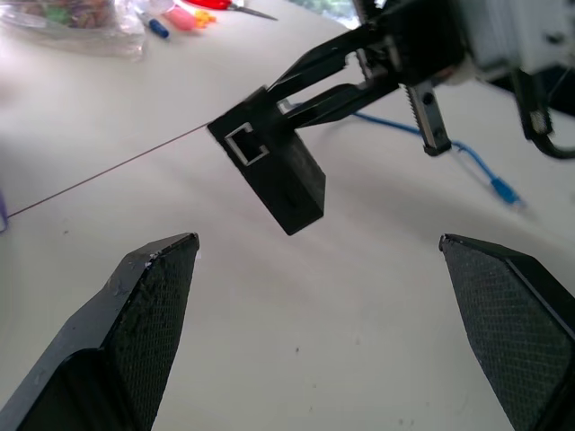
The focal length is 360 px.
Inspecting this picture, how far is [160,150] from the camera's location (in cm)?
26.7

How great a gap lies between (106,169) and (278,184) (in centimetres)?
15.5

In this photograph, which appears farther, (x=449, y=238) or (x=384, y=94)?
(x=384, y=94)

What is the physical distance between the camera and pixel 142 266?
71 mm

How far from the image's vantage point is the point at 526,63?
143 mm

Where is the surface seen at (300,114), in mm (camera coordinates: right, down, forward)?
(6, -49, 168)

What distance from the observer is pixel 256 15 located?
56.4 centimetres

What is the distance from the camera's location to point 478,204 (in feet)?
1.01

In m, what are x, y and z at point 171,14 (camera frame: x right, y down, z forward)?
(-0.149, -0.259, 0.448)

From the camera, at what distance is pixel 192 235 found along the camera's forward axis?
9.8 cm

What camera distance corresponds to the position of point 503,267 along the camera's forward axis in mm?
71

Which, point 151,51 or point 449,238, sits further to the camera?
point 151,51

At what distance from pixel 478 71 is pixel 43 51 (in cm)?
38.3

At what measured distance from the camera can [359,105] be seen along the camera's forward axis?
0.17 m

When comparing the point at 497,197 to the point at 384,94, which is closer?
the point at 384,94

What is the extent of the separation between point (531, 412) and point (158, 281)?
0.242 feet

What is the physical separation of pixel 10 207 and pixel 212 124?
148 millimetres

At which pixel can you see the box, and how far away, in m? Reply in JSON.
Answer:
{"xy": [270, 171], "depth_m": 0.145}
